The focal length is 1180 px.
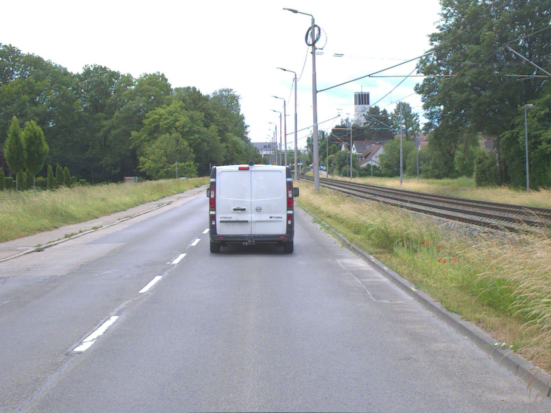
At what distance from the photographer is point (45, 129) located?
78220mm

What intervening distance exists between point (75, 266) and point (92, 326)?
988 centimetres

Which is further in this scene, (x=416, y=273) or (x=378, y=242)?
(x=378, y=242)

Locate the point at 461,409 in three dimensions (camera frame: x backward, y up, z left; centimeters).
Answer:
(-823, -140, -130)

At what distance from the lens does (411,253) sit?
22514 mm

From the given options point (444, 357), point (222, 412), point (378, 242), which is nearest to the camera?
point (222, 412)

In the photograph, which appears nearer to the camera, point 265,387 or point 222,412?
point 222,412

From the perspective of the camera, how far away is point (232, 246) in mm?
25165

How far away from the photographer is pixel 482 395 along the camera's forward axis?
28.6ft

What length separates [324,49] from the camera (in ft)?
174

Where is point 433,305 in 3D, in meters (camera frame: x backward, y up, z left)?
(-14.89, -1.24, -1.99)

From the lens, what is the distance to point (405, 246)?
23045 mm

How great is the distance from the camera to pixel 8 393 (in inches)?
347

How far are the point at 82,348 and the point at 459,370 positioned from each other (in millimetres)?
3580

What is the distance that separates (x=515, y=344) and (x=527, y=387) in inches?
61.1

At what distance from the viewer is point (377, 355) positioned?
35.7ft

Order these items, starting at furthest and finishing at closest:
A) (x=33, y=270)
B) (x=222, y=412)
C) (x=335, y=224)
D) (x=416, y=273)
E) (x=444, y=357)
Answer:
(x=335, y=224) > (x=33, y=270) > (x=416, y=273) > (x=444, y=357) > (x=222, y=412)

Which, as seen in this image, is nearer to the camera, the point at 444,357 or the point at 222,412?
the point at 222,412

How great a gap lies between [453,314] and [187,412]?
599 centimetres

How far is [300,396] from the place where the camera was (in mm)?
8721

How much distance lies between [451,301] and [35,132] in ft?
219

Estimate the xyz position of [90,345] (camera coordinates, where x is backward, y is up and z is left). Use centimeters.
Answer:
(-1148, -134, 180)

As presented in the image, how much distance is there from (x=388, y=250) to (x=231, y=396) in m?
15.7
